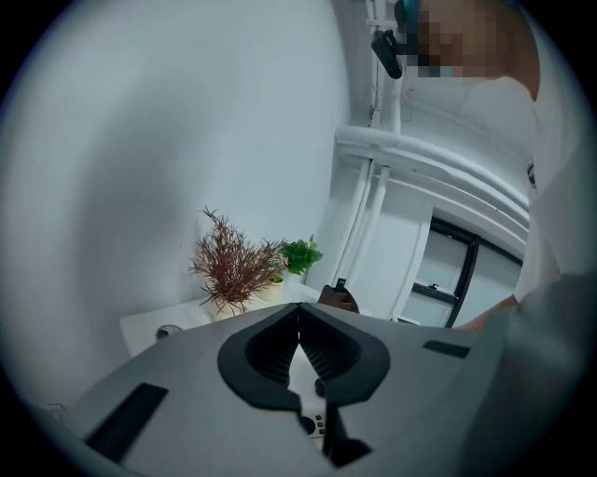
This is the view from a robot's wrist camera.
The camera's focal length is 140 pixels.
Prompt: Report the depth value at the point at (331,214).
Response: The point at (331,214) sits about 1.555 m away.

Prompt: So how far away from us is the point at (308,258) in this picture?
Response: Around 0.686 m.

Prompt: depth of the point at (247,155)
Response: That's 0.406 m.

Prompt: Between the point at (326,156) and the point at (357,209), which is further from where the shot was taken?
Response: The point at (357,209) sits farther back.

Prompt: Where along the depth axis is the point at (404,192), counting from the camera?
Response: The point at (404,192) sits about 1.288 m away.

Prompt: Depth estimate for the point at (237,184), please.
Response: Roughly 0.415 m.

